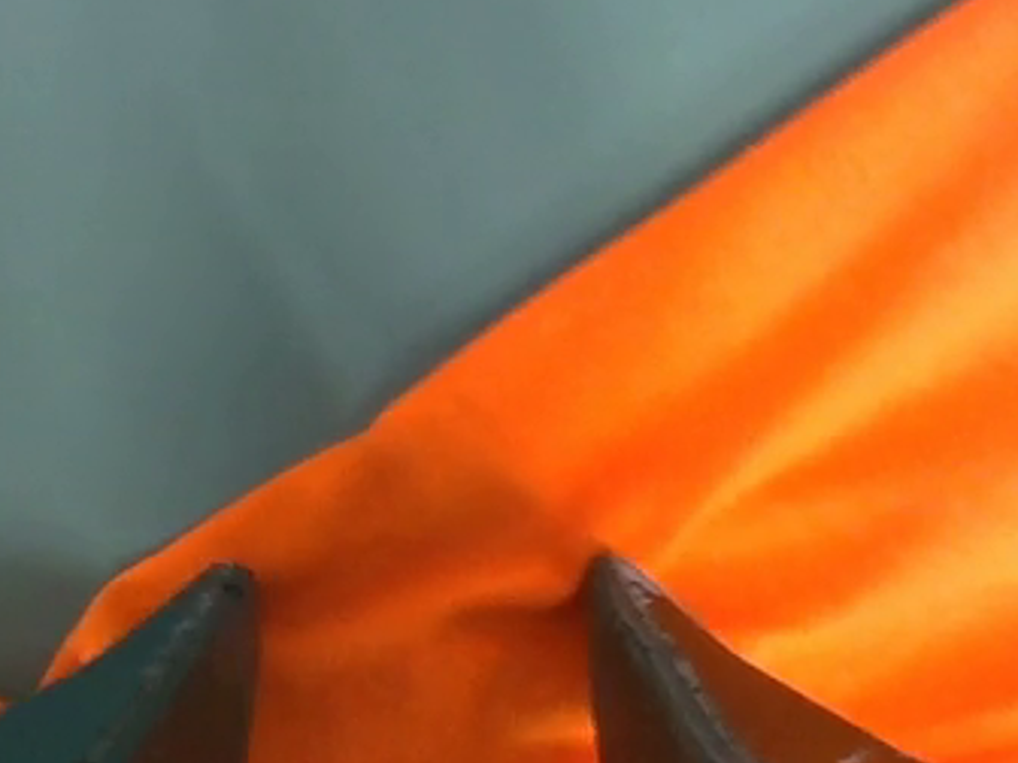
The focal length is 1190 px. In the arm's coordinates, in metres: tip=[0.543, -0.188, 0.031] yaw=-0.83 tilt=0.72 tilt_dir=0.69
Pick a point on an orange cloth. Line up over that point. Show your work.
Orange cloth: pixel (880, 437)
Spot straight below the gripper: (416, 590)
Offset right in the image ≈ 0.056 m
Offset up in the image ≈ 0.019 m
Image right, in the arm's axes = (cos(yaw), sin(yaw)) = (cos(-0.83), sin(-0.83)) = (0.675, -0.738)
Image up, in the arm's axes = (-sin(yaw), cos(yaw)) = (0.738, 0.675)
Move = offset right × image right + offset up × image up = 0.056 × (0.675, -0.738) + 0.019 × (0.738, 0.675) = (0.052, -0.029) m
New position = tip + move = (0.543, -0.188) + (0.052, -0.029) = (0.595, -0.217) m
Distance to move = √(0.052² + (-0.029)²) = 0.060 m
Lined up already (within 0.02 m)? 0.060 ≥ 0.02, so no
